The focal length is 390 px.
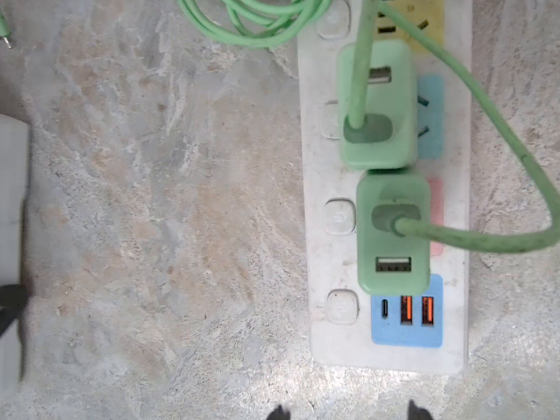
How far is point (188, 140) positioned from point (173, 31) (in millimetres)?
59

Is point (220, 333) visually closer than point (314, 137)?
No

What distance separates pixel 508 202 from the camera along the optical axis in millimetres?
186

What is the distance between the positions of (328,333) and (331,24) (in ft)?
0.46

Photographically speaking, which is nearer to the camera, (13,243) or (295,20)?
(295,20)

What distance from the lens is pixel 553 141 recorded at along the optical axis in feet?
0.57

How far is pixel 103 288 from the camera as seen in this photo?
29.3 cm

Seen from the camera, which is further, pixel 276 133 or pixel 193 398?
pixel 193 398

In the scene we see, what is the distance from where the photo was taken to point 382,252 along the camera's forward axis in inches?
5.31

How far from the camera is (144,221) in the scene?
0.27m

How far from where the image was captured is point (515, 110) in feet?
0.59

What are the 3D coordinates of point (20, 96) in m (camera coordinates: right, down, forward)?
(-0.168, -0.071, 0.296)

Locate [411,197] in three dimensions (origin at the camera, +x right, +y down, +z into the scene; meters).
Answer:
(0.045, -0.004, 0.129)

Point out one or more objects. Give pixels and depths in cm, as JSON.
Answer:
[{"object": "long power strip", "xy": [390, 357], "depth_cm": 19.0}]

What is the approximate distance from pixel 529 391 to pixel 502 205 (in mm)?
97

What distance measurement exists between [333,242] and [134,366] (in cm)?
18.1

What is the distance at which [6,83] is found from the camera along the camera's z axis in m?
0.30

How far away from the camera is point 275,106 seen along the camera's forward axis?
227 mm
